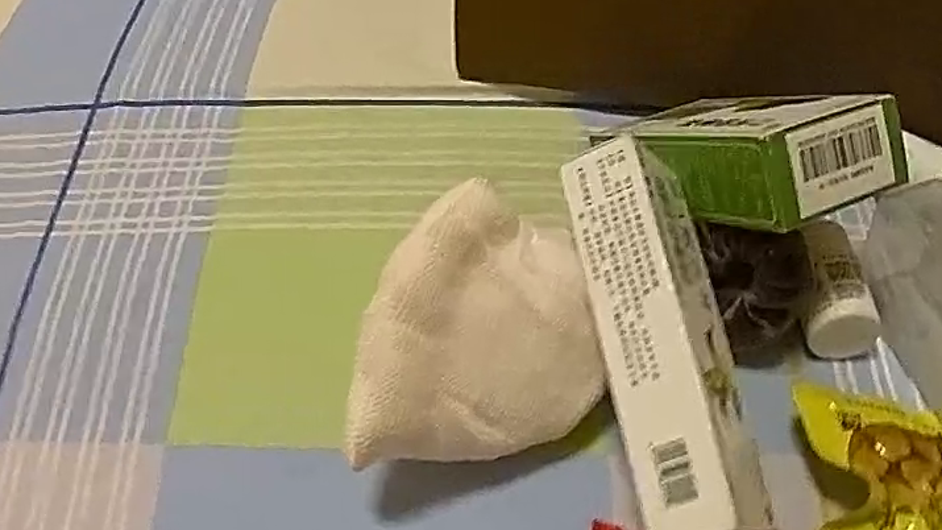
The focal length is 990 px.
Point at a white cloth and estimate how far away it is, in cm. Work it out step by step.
Position in the image: (481, 356)
Endpoints: (458, 184), (478, 459)
Span in the image = √((478 − 458)² + (459 − 184)²) = 276 px
Actual span ≈ 8.2 cm
Distance from the camera = focal length × actual span ÷ span in the image = 990 × 8.2 ÷ 276 = 29.4 cm
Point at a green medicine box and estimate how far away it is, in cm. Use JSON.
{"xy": [774, 165], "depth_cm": 28.5}
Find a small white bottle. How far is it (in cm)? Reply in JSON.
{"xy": [839, 326], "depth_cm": 33.8}
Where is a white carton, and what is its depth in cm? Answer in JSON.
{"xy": [693, 463], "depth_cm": 27.2}
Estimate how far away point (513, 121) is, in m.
0.408
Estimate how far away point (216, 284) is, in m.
0.347
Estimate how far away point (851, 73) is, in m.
0.383
